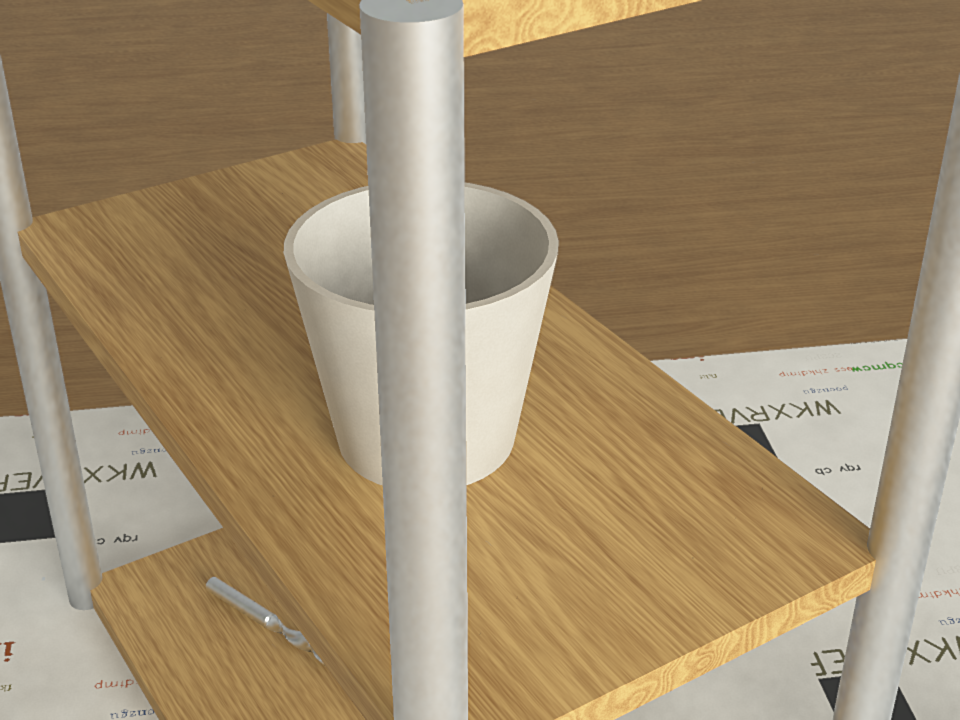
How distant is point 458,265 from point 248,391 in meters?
0.251

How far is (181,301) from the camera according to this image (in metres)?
0.571

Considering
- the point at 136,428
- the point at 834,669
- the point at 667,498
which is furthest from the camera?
the point at 136,428

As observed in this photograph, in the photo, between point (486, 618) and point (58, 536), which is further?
point (58, 536)

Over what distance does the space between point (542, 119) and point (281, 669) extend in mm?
2495

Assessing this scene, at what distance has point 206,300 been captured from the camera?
57.1 cm

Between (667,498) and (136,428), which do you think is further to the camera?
(136,428)

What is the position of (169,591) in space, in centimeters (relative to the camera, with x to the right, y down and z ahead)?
(-15.8, 11.8, 73.3)

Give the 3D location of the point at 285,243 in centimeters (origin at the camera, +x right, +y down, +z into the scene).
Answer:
(-6.1, -3.7, 45.3)

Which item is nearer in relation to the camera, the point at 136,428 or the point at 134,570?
the point at 134,570

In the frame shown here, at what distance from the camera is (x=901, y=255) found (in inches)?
102.09

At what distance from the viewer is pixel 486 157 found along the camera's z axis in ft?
9.606

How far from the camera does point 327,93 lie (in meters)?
3.197

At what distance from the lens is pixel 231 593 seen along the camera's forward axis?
0.720 m

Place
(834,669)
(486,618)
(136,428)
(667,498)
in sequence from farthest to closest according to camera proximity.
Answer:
1. (136,428)
2. (834,669)
3. (667,498)
4. (486,618)

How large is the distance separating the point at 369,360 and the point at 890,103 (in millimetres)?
2927

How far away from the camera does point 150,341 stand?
546mm

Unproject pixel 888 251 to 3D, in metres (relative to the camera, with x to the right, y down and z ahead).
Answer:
(0.740, -0.196, 2.605)

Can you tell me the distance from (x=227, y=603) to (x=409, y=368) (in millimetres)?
462

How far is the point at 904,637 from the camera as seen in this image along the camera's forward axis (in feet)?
1.503

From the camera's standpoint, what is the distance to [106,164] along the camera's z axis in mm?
2901

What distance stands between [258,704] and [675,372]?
37.1 centimetres

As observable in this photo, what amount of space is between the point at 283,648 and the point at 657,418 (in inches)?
10.93
